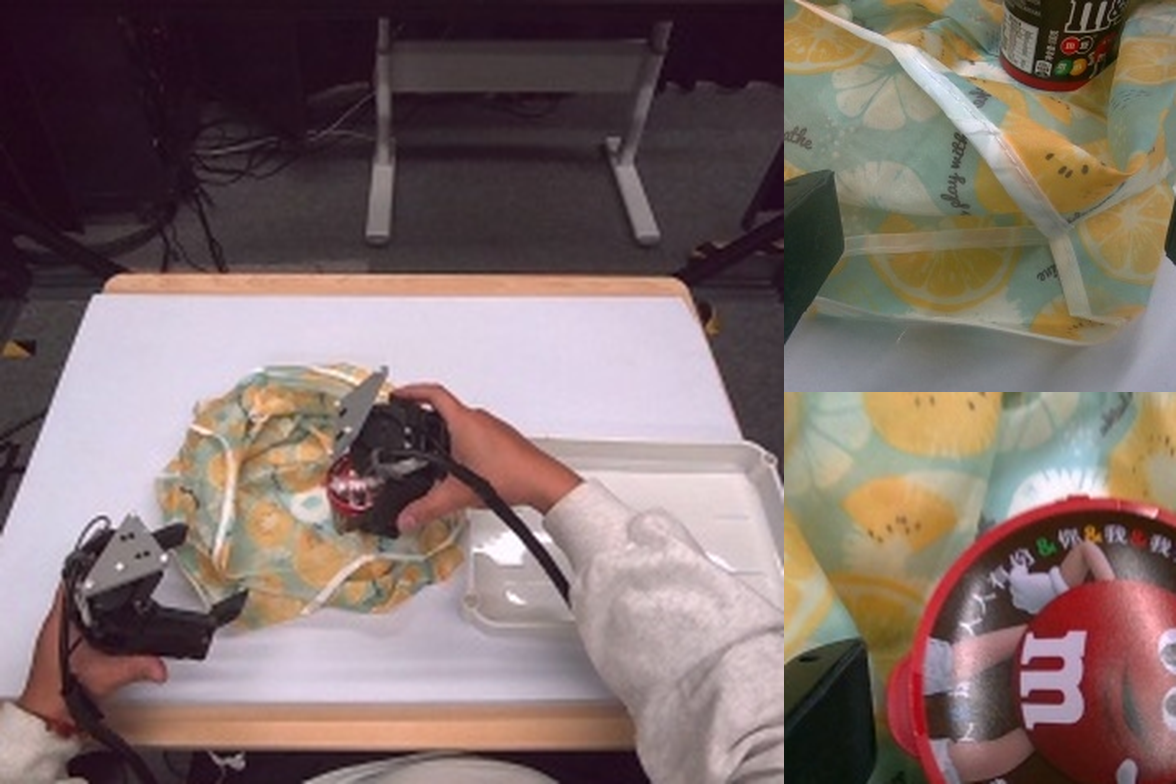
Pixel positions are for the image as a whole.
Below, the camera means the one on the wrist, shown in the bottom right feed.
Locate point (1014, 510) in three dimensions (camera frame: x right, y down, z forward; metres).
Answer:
(0.011, -0.023, 0.168)

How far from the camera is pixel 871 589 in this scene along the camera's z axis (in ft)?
0.492

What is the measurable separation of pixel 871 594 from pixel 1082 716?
0.270 feet

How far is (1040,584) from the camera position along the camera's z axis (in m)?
0.089

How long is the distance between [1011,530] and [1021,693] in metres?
0.027

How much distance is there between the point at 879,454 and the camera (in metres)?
0.151

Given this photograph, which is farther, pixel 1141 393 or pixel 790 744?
pixel 1141 393

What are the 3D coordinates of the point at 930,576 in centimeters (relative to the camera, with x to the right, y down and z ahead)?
(-1.3, -0.3, 15.5)

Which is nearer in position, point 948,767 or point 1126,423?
point 948,767

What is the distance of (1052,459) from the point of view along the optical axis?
0.554 feet

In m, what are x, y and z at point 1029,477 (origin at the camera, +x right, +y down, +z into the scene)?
(0.015, -0.033, 0.168)

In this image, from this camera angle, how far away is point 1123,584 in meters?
0.088

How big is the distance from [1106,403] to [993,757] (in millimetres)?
122

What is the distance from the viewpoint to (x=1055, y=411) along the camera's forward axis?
0.164m

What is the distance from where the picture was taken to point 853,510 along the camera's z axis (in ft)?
0.495

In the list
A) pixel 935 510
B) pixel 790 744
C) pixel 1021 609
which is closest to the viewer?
pixel 790 744

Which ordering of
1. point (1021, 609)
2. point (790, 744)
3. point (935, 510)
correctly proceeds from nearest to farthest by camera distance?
1. point (790, 744)
2. point (1021, 609)
3. point (935, 510)

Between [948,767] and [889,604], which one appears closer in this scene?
[948,767]

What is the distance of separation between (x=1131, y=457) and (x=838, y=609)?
0.096 metres

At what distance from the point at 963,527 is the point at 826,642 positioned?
5.6 cm

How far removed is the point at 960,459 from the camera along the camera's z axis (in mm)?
147

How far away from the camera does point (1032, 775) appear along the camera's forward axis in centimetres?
8.1

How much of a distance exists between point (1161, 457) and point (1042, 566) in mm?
84
